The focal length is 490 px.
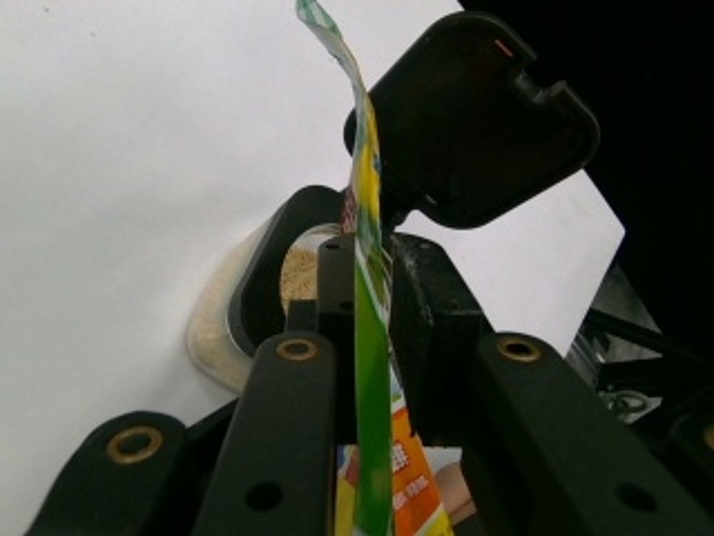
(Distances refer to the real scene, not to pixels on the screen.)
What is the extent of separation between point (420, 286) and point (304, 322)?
24 millimetres

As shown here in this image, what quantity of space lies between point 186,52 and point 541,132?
0.667ft

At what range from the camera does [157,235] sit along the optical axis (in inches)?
9.22

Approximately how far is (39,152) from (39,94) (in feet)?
0.099

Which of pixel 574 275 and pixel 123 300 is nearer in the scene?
pixel 123 300

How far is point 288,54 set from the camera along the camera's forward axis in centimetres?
30.8

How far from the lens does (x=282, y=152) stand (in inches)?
11.28

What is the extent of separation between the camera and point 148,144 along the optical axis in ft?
0.797

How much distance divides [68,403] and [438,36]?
0.200 meters

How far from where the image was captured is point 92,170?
0.224 metres

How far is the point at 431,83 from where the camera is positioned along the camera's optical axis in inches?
6.50

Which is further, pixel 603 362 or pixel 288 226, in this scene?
pixel 603 362

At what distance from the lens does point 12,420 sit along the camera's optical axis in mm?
184

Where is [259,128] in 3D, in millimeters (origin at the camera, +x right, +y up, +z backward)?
(-57, 82, -282)

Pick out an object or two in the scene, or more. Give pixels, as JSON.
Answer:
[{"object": "container", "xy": [219, 324]}]

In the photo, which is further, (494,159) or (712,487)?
(494,159)

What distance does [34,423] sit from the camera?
0.616ft

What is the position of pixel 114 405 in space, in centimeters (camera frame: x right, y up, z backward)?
(-10.6, -6.0, -20.5)
